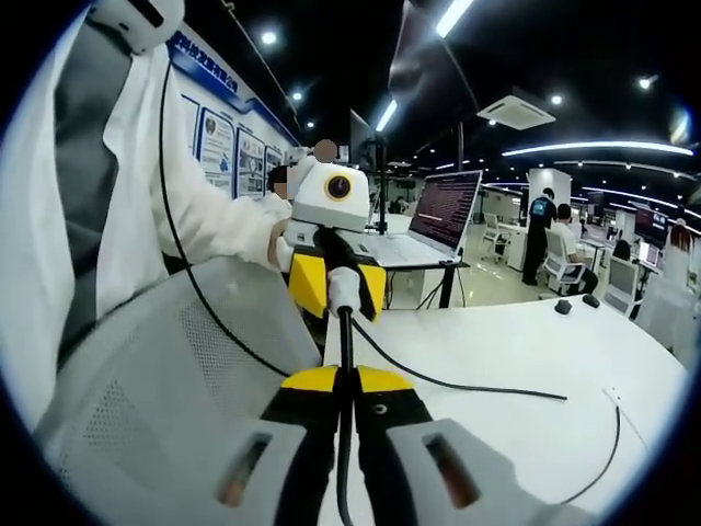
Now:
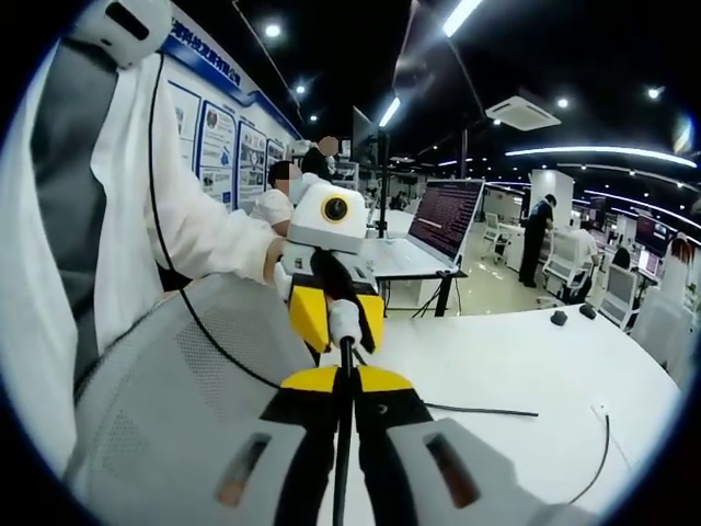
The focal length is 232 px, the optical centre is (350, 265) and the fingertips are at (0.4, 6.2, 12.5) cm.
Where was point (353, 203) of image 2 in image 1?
[356, 181]
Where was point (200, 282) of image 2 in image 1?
[204, 264]
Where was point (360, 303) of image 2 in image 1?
[361, 272]
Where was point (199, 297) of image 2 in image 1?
[204, 276]
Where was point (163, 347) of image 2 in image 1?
[165, 321]
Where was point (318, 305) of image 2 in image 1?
[318, 272]
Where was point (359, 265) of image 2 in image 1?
[362, 242]
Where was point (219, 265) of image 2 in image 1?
[223, 248]
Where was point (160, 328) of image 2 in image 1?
[163, 301]
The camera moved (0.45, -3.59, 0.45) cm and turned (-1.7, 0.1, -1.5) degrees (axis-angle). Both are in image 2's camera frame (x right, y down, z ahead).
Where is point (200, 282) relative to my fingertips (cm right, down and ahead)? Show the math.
Match in image 1: (204, 264)
Lens distortion: too large to triangulate
Depth by eye ≈ 23.9 cm
Right of the camera ≈ -18.1 cm
Down from the camera ≈ 2.1 cm
Offset = (right, down, depth) - fingertips = (-18.1, 2.1, 23.9) - (0.4, 6.2, 12.5) = (-18.5, -4.1, 11.4) cm
Is that point where the fingertips would close? no
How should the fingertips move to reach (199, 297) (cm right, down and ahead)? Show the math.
Match in image 1: (204, 276)
Lens distortion: too large to triangulate
Depth by eye ≈ 22.9 cm
Right of the camera ≈ -17.6 cm
Down from the camera ≈ 3.8 cm
Offset = (right, down, depth) - fingertips = (-17.6, 3.8, 22.9) - (0.4, 6.2, 12.5) = (-18.0, -2.4, 10.4) cm
Is that point where the fingertips would close? no
